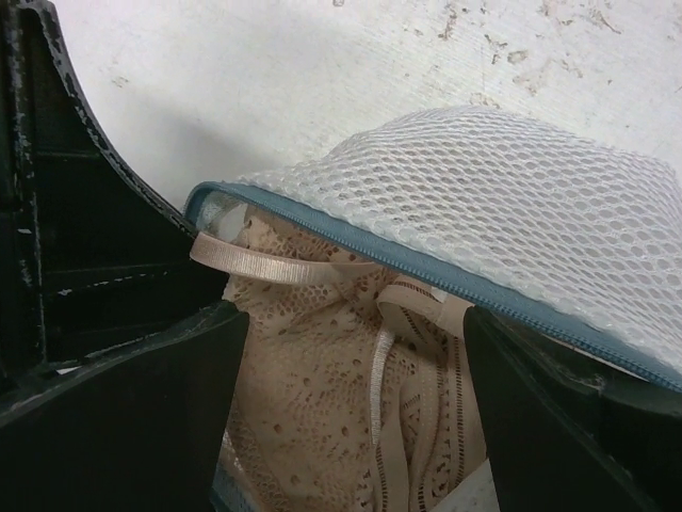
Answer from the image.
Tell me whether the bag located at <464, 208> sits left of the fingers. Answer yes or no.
no
